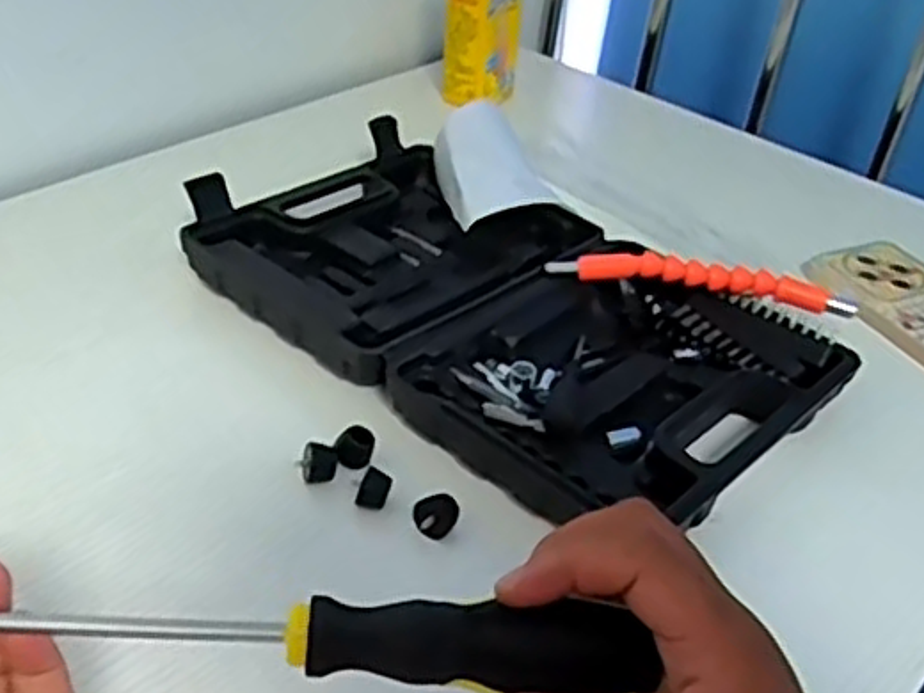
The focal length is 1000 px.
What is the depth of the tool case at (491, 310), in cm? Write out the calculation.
Endpoints: (186, 181), (753, 464)
Actual span ≈ 36.1 cm
Span in pixels = √((753 - 186)² + (464 - 181)²) = 634 px
Distance = focal length · actual span / span in pixels = 1000 · 36.1 / 634 = 56.9 cm
